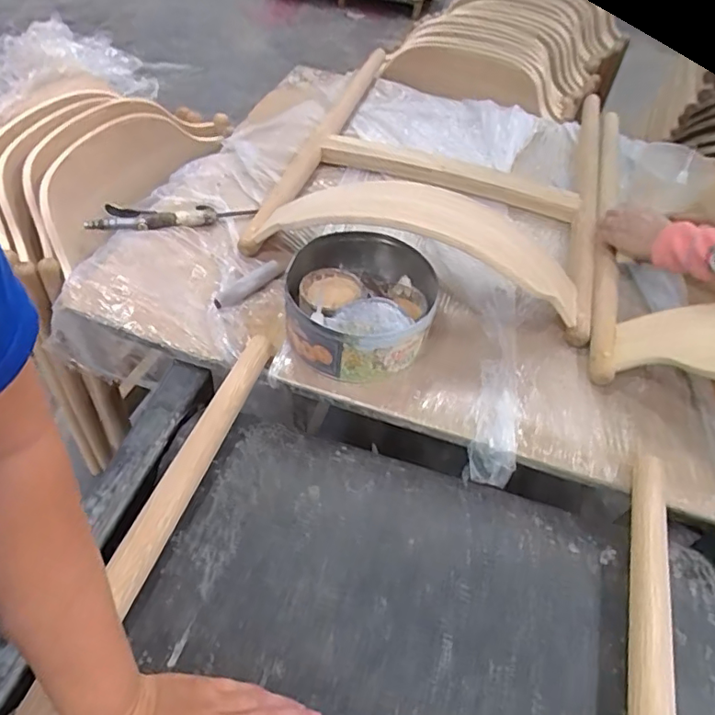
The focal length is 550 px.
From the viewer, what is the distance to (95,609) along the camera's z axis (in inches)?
14.50

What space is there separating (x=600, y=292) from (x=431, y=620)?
52.1 cm

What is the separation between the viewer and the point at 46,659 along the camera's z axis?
0.36 metres

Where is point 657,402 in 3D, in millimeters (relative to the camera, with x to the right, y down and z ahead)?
(382, 57, 695)

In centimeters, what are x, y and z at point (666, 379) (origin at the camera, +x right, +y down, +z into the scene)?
(40.4, 2.8, 71.3)

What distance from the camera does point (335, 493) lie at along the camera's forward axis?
0.60 metres

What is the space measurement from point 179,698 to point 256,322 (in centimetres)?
44.0

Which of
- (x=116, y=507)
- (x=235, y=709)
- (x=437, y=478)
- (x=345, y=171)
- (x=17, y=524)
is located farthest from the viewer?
(x=345, y=171)

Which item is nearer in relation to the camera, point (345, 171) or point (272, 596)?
point (272, 596)

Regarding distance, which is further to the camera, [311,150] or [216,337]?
[311,150]

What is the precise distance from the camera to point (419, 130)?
1142 mm

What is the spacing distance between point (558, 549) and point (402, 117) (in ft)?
3.01

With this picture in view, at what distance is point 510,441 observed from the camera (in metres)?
0.65

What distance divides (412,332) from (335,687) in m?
0.37

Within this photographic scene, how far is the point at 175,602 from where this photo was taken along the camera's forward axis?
1.691ft

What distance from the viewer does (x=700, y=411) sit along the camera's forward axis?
679 mm

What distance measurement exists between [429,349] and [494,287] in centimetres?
15.5

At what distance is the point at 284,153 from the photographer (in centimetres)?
102.5

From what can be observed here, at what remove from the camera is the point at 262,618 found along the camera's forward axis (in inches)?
20.40

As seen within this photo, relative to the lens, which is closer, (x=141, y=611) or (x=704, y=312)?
(x=141, y=611)

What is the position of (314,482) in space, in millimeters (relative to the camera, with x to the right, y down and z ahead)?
(-48, 140, 611)

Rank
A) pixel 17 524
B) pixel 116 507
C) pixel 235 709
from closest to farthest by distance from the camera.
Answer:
pixel 17 524 < pixel 235 709 < pixel 116 507

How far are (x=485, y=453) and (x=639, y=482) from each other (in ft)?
0.54
